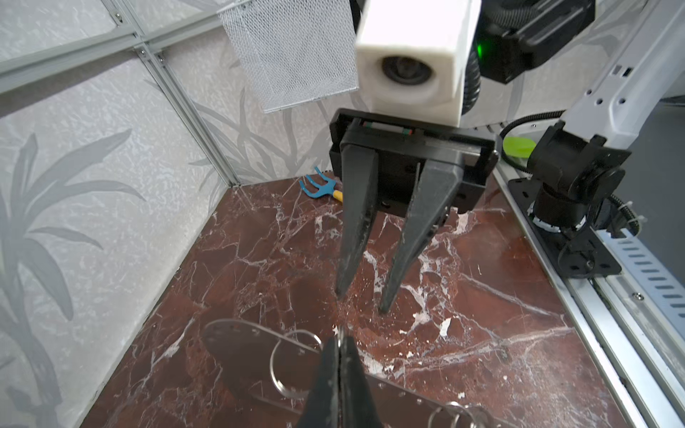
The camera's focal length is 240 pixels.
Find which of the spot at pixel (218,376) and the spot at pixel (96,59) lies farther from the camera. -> the spot at pixel (96,59)
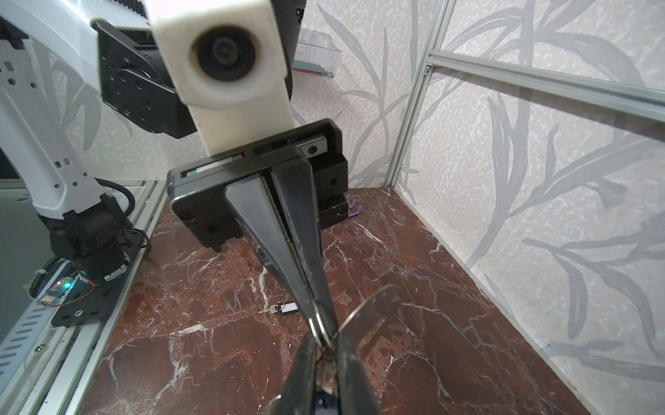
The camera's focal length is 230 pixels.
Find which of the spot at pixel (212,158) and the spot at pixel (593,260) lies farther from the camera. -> the spot at pixel (593,260)
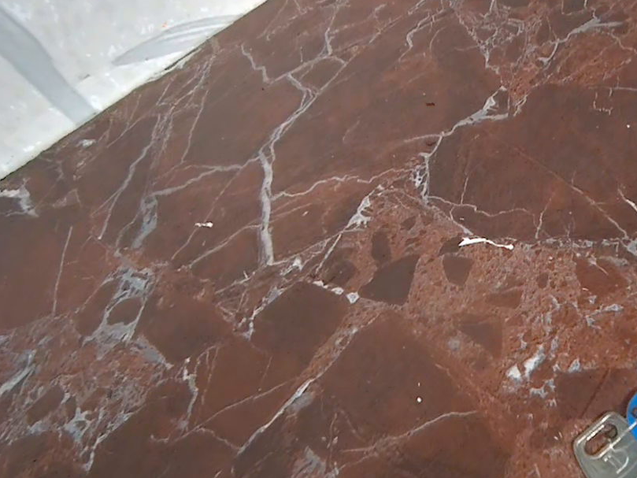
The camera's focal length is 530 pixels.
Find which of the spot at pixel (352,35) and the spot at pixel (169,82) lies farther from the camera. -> the spot at pixel (169,82)
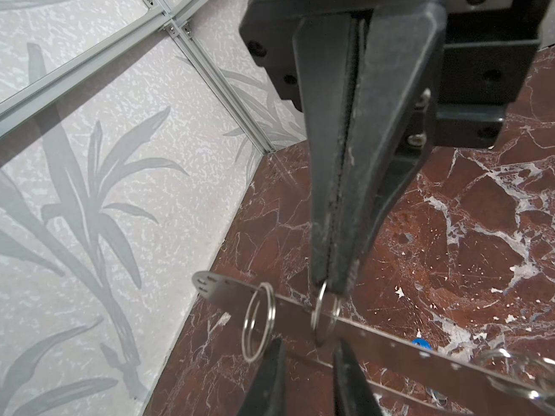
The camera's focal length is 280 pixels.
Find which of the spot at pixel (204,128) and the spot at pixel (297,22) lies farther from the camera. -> the spot at pixel (204,128)
